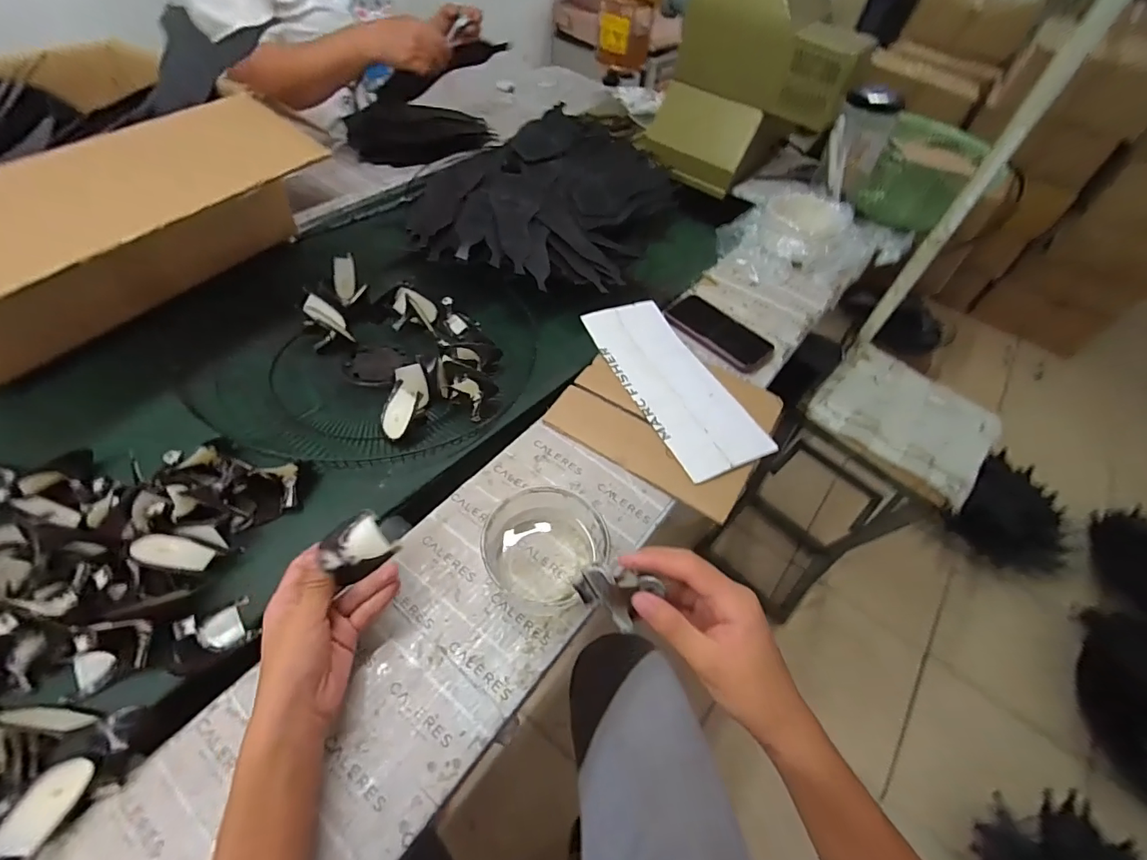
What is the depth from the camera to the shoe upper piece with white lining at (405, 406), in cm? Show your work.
Opposite edges: (419, 362), (394, 440)
True size across the line of sight ~ 10.3 cm
Size in pixels = sqrt((419 - 394)**2 + (440 - 362)**2) = 82 px
Focal length ~ 490 px
Distance from the camera = focal length * true size / size in pixels = 490 * 10.3 / 82 = 61.5 cm
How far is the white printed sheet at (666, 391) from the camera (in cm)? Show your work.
Opposite edges: (618, 307), (738, 468)
True size across the line of sight ~ 27.3 cm
Size in pixels = sqrt((738 - 618)**2 + (468 - 307)**2) = 201 px
Distance from the camera = focal length * true size / size in pixels = 490 * 27.3 / 201 = 66.6 cm
